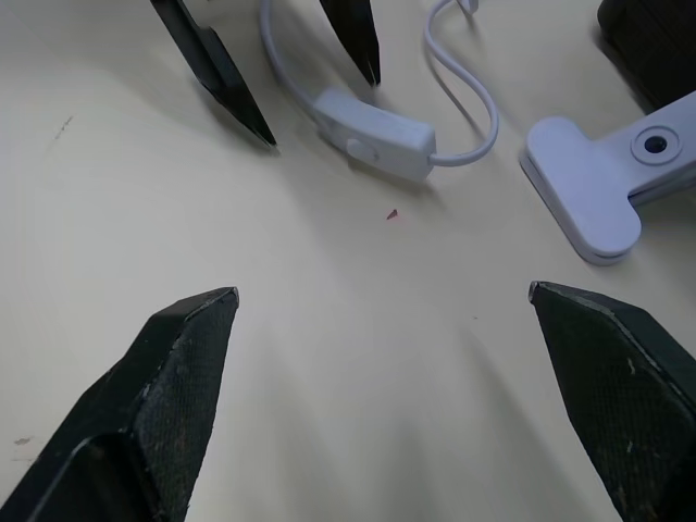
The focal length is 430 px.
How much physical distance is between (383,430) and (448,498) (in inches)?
1.28

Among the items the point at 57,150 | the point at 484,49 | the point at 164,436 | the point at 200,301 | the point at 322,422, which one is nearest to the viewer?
the point at 164,436

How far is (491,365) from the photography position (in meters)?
0.174

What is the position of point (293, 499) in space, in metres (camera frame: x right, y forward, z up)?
(-0.017, 0.144, -0.081)

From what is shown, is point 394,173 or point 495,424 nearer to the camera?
point 495,424

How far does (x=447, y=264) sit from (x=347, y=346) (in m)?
0.060

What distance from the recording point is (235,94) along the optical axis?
0.604 feet

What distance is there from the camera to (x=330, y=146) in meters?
0.211

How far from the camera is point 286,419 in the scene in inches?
6.07

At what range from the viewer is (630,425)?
66mm

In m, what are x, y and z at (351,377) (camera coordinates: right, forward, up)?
(0.004, 0.165, -0.045)

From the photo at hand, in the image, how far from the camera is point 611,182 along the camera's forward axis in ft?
0.658

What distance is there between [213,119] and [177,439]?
173 mm

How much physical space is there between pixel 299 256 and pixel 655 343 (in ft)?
0.446

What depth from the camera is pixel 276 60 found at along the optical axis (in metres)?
0.223

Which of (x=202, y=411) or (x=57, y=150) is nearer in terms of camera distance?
(x=202, y=411)

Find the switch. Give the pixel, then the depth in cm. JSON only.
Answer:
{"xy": [374, 135], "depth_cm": 18.7}

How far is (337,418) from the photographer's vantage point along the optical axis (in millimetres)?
158
